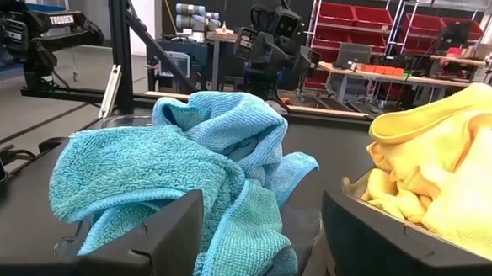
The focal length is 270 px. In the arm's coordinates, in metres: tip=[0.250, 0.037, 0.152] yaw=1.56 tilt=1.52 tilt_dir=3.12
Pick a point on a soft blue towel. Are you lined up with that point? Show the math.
Soft blue towel: at (227, 120)
Spot straight below the gripper: below the image
Gap right in the image ≈ -0.019 m
Gap up in the image ≈ 0.118 m
Image right, in the arm's axes = (cos(yaw), sin(yaw)) = (cos(1.56), sin(1.56)) = (0.011, 1.000)
Image up, in the arm's axes = (-sin(yaw), cos(yaw)) = (-1.000, 0.011)
Move = gap right × image right + gap up × image up = -0.019 × (0.011, 1.000) + 0.118 × (-1.000, 0.011) = (-0.118, -0.018) m
New position = tip + move = (0.250, 0.037) + (-0.118, -0.018) = (0.132, 0.019) m
Length of the move = √((-0.118)² + (-0.018)²) = 0.119 m
Lined up (within 0.02 m)? 0.119 ≥ 0.02, so no
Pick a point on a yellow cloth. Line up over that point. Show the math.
Yellow cloth: at (436, 184)
Spot straight below the gripper: below the image
Gap right in the image ≈ 0.167 m
Gap up in the image ≈ 0.114 m
Image right, in the arm's axes = (cos(yaw), sin(yaw)) = (cos(1.56), sin(1.56)) = (0.011, 1.000)
Image up, in the arm's axes = (-sin(yaw), cos(yaw)) = (-1.000, 0.011)
Move = gap right × image right + gap up × image up = 0.167 × (0.011, 1.000) + 0.114 × (-1.000, 0.011) = (-0.112, 0.168) m
New position = tip + move = (0.250, 0.037) + (-0.112, 0.168) = (0.138, 0.205) m
Length of the move = √((-0.112)² + 0.168²) = 0.202 m
Already lined up (within 0.02 m)? 0.202 ≥ 0.02, so no
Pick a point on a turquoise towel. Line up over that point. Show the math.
Turquoise towel: at (128, 168)
Spot straight below the gripper: below the image
Gap right in the image ≈ -0.087 m
Gap up in the image ≈ 0.081 m
Image right, in the arm's axes = (cos(yaw), sin(yaw)) = (cos(1.56), sin(1.56)) = (0.011, 1.000)
Image up, in the arm's axes = (-sin(yaw), cos(yaw)) = (-1.000, 0.011)
Move = gap right × image right + gap up × image up = -0.087 × (0.011, 1.000) + 0.081 × (-1.000, 0.011) = (-0.082, -0.086) m
New position = tip + move = (0.250, 0.037) + (-0.082, -0.086) = (0.168, -0.049) m
Length of the move = √((-0.082)² + (-0.086)²) = 0.119 m
Already lined up (within 0.02 m)? 0.119 ≥ 0.02, so no
